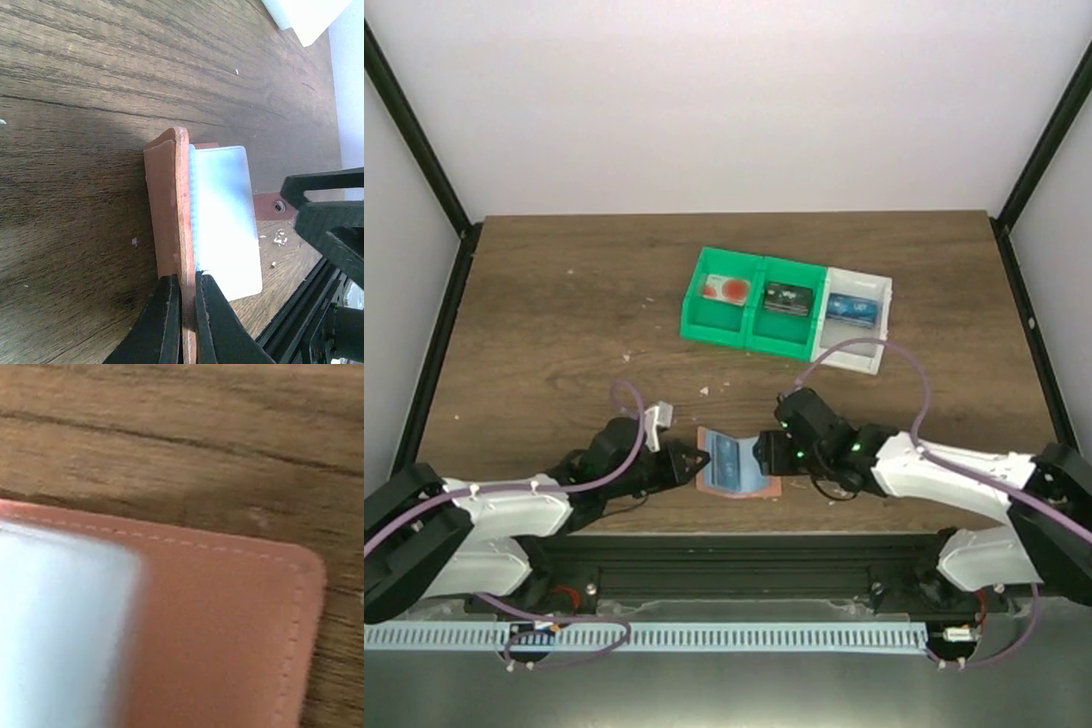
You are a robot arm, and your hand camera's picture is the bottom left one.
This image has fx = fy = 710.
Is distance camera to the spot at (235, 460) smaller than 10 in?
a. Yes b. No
a
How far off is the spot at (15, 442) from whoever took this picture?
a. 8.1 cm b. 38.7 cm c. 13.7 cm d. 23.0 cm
c
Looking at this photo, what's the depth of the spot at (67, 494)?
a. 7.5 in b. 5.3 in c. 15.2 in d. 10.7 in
b
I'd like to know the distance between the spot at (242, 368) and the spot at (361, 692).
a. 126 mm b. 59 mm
b
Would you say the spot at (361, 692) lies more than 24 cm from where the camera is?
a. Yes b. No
b
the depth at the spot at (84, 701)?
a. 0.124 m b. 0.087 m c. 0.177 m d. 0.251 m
a
